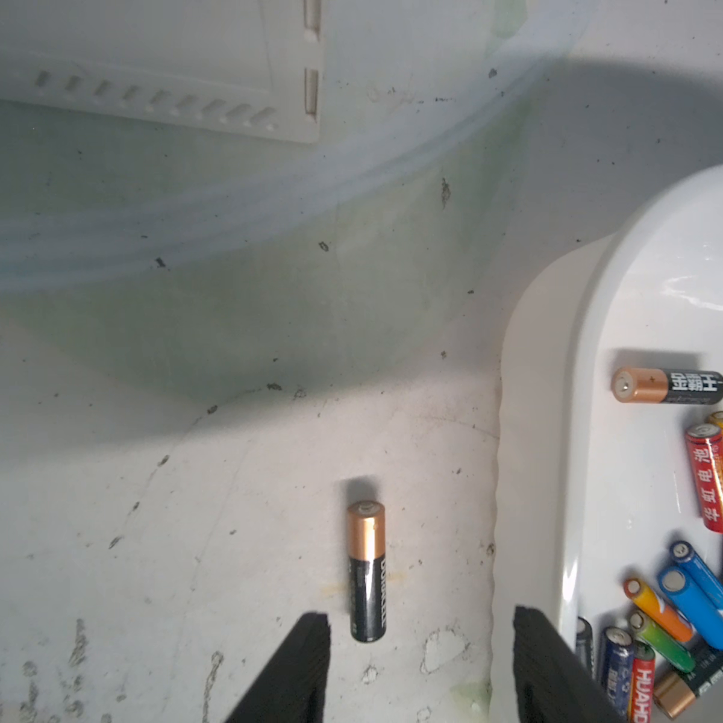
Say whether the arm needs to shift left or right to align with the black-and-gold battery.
Left.
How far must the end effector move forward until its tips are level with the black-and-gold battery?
4 centimetres.
